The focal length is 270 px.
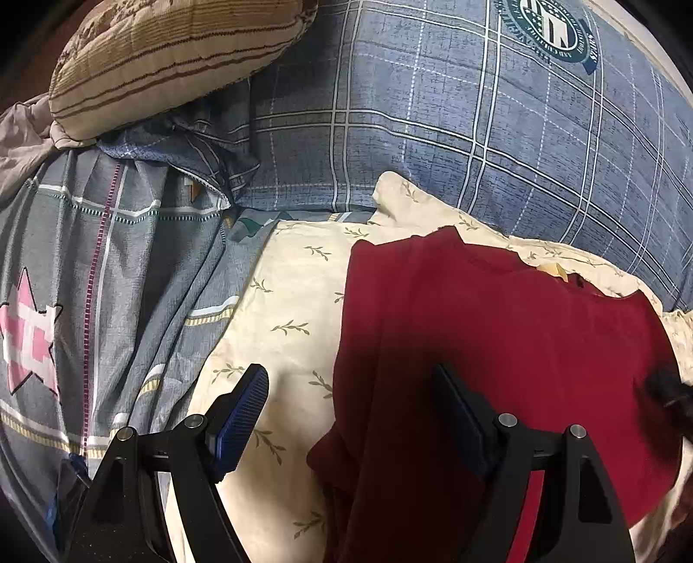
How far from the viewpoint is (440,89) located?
0.631 feet

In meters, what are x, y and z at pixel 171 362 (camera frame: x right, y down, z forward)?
(-0.119, 0.045, 0.145)

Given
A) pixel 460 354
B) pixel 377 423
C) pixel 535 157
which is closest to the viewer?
pixel 377 423

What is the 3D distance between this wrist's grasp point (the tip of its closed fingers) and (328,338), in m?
0.031

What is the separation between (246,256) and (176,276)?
72 millimetres

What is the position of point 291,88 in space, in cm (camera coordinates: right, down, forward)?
(-6.2, -21.9, 21.4)

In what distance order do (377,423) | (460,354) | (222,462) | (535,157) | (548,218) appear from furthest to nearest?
1. (548,218)
2. (535,157)
3. (460,354)
4. (377,423)
5. (222,462)

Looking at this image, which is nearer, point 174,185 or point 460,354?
point 460,354

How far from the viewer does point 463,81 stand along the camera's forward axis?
0.183m

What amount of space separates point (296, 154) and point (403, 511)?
1.006 feet

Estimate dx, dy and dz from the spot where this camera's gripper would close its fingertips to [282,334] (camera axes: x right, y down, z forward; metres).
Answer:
(-0.042, -0.010, 0.031)

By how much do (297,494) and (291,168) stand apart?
292 millimetres

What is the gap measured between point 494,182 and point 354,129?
0.497 ft

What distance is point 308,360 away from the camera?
14.5cm

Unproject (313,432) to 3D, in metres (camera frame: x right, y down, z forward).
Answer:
(-0.018, 0.068, 0.119)

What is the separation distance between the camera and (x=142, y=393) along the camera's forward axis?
0.121 meters

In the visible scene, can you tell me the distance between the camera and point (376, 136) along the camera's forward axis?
22.3 centimetres

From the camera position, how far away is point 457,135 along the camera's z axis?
21.0cm

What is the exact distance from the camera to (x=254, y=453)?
0.111 metres

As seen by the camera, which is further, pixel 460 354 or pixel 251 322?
pixel 251 322

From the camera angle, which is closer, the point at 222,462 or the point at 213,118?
the point at 222,462

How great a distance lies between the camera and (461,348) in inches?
5.13

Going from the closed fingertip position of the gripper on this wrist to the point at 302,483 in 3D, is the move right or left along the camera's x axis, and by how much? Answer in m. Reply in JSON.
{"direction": "left", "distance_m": 0.023}

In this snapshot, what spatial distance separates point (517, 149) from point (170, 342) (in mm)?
353

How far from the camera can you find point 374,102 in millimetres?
209

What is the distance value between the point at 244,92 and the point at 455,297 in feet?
0.943

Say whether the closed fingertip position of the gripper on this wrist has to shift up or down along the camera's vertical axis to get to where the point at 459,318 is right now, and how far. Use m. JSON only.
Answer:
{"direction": "up", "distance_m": 0.022}
